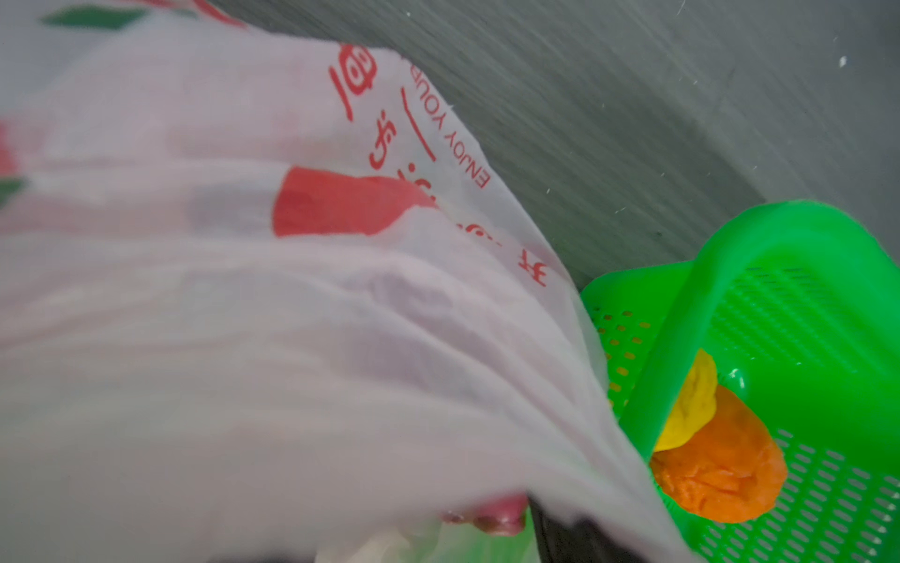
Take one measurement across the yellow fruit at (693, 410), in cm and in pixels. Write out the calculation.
Physical size ≈ 4.5 cm
Edge pixels: (677, 447), (714, 364)
Size in pixels = √((714 - 677)² + (447 - 364)²) = 91 px
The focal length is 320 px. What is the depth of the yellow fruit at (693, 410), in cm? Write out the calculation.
Distance = focal length · physical size / size in pixels = 320 · 4.5 / 91 = 15.8 cm
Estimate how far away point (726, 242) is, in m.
0.113
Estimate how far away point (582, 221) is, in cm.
19.6
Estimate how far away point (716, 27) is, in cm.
20.4
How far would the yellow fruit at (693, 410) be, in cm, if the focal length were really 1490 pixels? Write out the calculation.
Distance = focal length · physical size / size in pixels = 1490 · 4.5 / 91 = 73.7 cm
